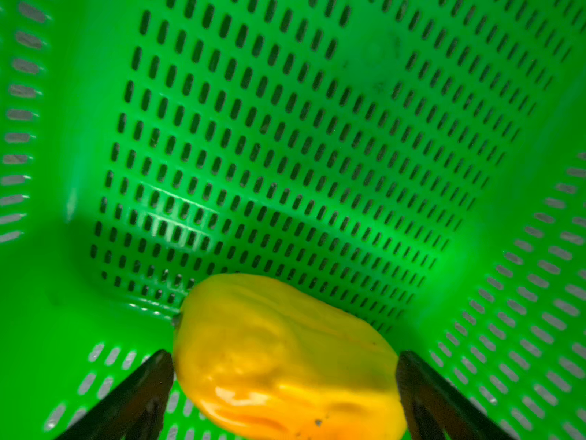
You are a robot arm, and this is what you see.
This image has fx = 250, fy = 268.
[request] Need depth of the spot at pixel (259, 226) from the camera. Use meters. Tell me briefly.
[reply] 0.121 m or so.
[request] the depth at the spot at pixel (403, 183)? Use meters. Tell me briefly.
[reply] Depth: 0.123 m.
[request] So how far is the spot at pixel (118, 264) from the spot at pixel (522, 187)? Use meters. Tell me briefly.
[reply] Close to 0.207 m.
